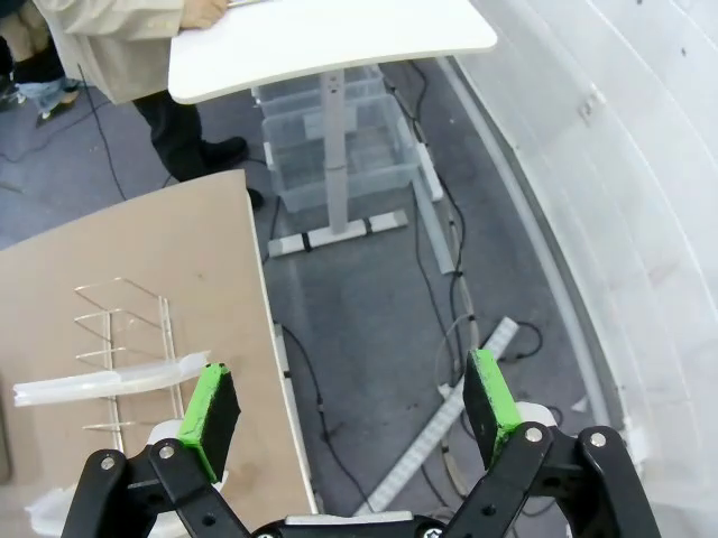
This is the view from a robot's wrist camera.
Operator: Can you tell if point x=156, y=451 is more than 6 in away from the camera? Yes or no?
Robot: No
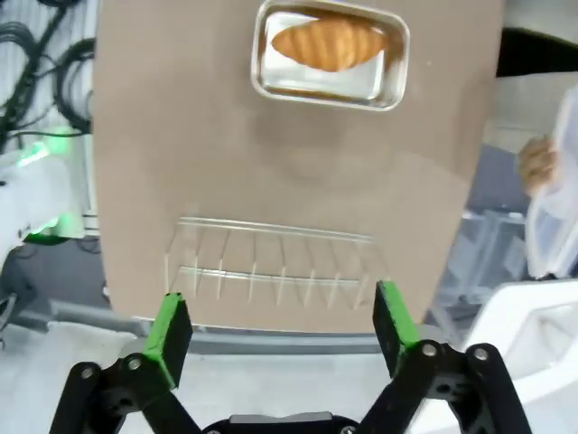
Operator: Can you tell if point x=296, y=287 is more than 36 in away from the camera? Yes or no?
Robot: No
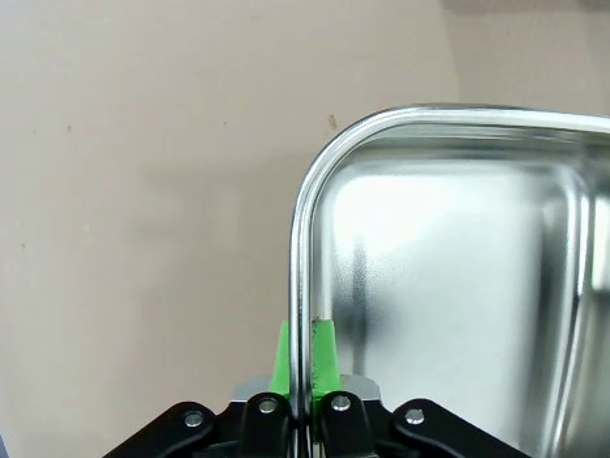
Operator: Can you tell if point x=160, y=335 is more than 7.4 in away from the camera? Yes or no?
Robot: Yes
